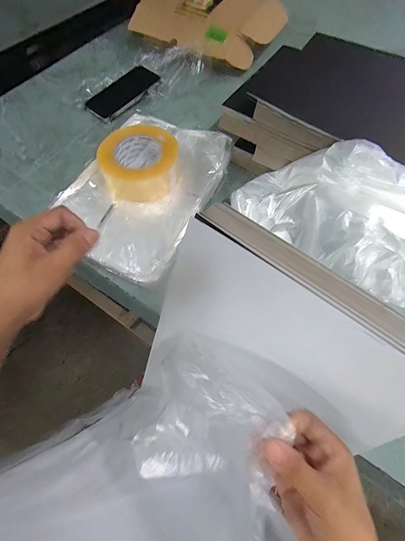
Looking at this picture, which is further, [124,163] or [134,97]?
[134,97]

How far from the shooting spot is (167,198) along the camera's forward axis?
0.508 meters

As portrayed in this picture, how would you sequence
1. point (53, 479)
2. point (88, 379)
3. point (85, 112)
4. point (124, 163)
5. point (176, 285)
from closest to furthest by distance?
point (53, 479) < point (176, 285) < point (124, 163) < point (85, 112) < point (88, 379)

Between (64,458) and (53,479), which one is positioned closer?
(53,479)

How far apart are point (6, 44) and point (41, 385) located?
52.44 inches

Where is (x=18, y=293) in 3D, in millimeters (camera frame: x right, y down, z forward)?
(-150, 18, 240)

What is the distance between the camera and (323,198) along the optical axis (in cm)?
38.1

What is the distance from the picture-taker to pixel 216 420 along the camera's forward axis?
309mm

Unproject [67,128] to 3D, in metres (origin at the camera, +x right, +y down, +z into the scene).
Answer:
(-0.282, -0.297, 0.617)

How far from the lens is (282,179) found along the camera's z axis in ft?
1.602

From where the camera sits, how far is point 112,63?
719 mm

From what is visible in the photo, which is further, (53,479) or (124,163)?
(124,163)

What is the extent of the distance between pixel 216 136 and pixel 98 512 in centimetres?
56.8

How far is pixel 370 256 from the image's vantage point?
37.9 centimetres

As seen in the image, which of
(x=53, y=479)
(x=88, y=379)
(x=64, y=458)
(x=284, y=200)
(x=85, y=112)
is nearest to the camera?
(x=53, y=479)

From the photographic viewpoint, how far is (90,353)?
127.5 centimetres

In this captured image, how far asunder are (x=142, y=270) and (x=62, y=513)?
0.279 meters

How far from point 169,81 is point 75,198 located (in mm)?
381

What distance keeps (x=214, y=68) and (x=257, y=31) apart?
0.157 meters

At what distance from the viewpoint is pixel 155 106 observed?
667mm

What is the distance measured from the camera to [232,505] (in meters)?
0.376

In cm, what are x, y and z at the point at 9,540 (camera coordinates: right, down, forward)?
(-12.8, 17.9, 19.5)

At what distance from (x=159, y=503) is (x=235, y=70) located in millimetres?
826
